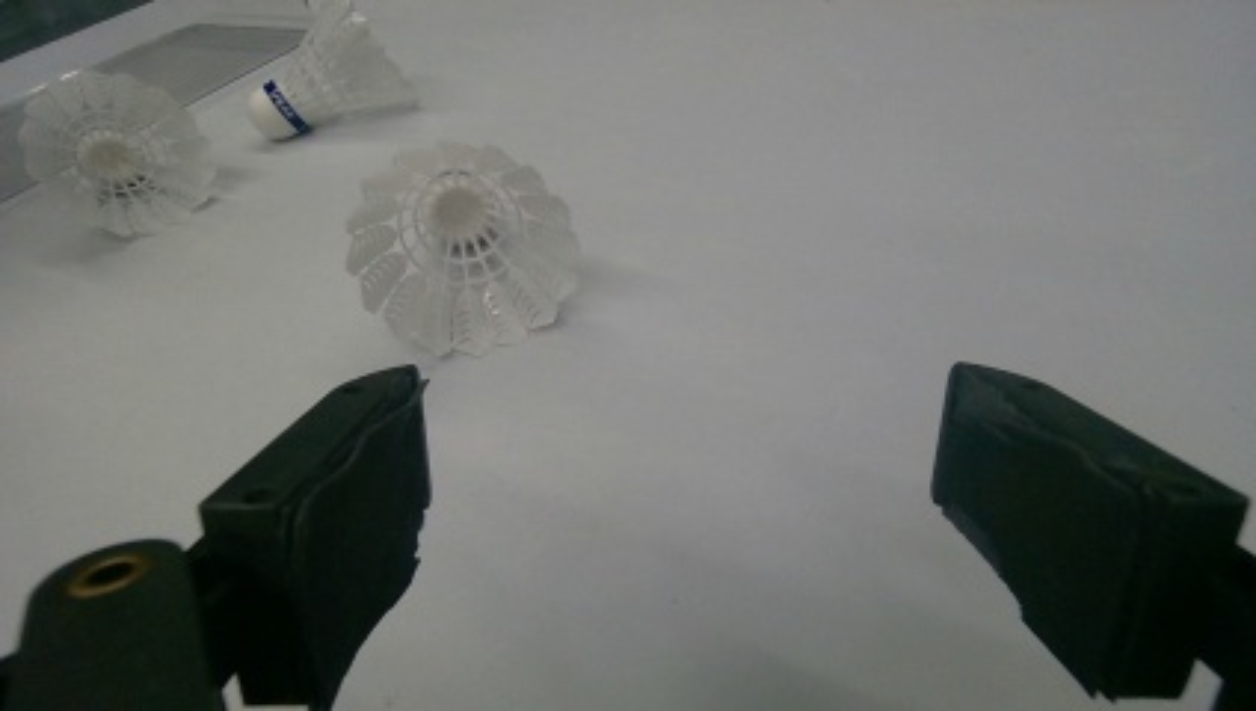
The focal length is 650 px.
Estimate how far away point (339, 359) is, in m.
0.20
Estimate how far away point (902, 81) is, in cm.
29.7
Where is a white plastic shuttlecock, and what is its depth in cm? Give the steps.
Position in the image: (463, 250)
Edge pixels: (351, 248), (576, 248)
Span in the image = 576 - 351 = 225 px
Real span ≈ 6.4 cm
Depth = focal length · real span / span in the image = 650 · 6.4 / 225 = 18.5 cm
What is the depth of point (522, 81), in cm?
34.9
